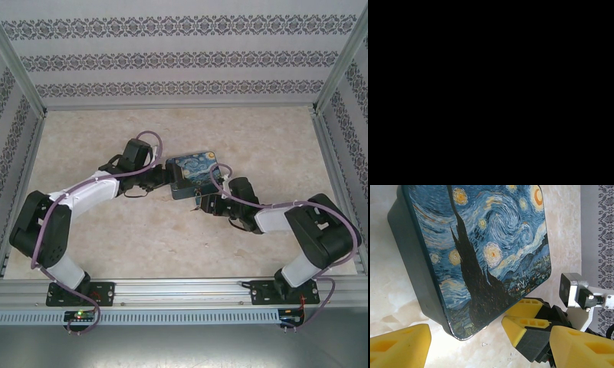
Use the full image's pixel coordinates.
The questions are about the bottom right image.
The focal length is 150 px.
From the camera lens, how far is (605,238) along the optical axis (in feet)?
1.796

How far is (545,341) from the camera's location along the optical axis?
0.190 meters

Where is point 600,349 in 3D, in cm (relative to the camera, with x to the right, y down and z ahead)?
(5.3, 3.5, 7.1)

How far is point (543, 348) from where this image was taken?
0.652 ft

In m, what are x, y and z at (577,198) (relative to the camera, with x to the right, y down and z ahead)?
(0.297, -0.268, 0.500)

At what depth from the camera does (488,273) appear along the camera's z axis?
0.454ft

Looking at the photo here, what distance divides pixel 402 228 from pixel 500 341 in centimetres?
22.7

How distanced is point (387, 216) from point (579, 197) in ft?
1.939

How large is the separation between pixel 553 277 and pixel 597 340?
0.345 m

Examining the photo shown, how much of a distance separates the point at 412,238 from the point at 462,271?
0.044 m

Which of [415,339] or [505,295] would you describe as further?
[505,295]

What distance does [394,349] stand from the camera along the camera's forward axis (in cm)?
6.3

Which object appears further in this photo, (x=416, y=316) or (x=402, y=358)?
(x=416, y=316)

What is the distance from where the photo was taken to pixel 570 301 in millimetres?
199

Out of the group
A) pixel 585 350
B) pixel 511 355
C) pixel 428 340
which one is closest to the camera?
pixel 585 350

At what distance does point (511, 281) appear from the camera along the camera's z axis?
0.522 ft

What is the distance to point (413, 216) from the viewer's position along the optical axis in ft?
0.310
